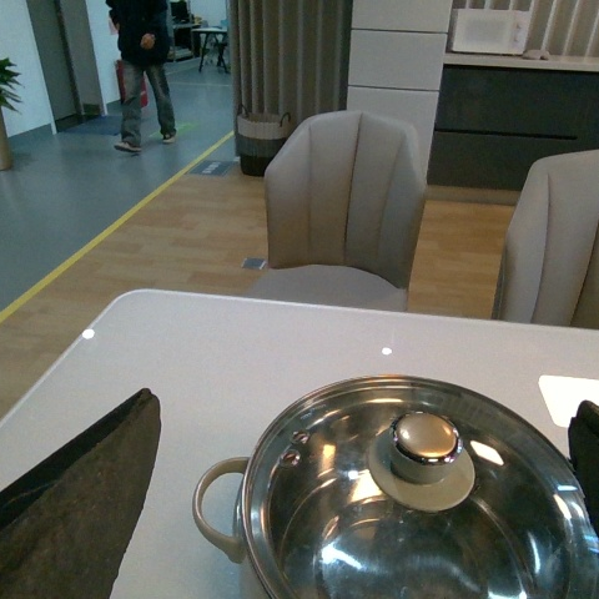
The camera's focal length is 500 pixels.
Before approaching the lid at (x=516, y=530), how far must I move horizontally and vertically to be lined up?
Right: 13.8 centimetres, then down: 25.6 centimetres.
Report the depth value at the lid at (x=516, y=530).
36.4 centimetres.
